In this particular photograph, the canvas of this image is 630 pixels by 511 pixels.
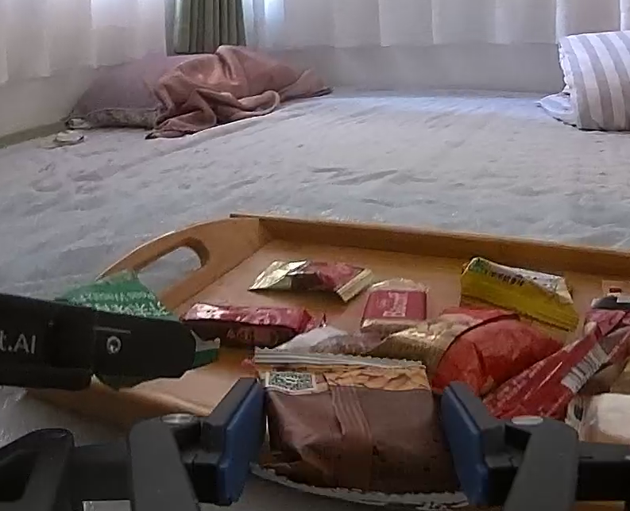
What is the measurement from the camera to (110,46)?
143.7 cm

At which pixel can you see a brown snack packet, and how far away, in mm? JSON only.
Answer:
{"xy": [353, 426], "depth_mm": 128}

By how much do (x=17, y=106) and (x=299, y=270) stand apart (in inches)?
46.11

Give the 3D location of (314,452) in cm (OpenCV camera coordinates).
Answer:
(-0.1, 4.4, 12.7)

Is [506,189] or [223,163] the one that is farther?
[223,163]

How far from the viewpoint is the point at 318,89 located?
67.21 inches

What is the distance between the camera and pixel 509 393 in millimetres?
237

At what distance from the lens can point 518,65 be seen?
1.55 m

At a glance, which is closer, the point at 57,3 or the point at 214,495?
the point at 214,495

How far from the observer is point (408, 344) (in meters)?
0.25

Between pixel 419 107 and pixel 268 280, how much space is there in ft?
3.44

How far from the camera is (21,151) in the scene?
109.3 centimetres

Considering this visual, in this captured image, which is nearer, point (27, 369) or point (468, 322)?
point (27, 369)

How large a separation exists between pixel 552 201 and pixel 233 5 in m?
1.45

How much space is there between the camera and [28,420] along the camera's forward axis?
0.27 metres

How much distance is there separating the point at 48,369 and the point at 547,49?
5.435 ft

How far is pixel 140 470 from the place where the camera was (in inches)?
3.12

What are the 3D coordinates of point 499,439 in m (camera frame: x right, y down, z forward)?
(0.033, 0.033, 0.099)
